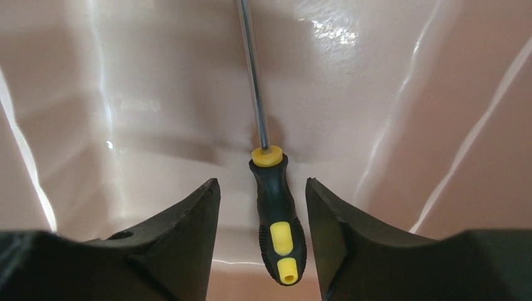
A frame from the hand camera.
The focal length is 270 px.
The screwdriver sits 1 inch from the gripper's fingertips.
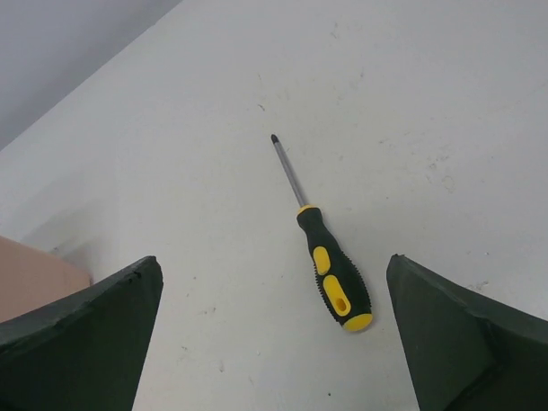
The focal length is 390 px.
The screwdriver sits 5 inches from the gripper's fingertips.
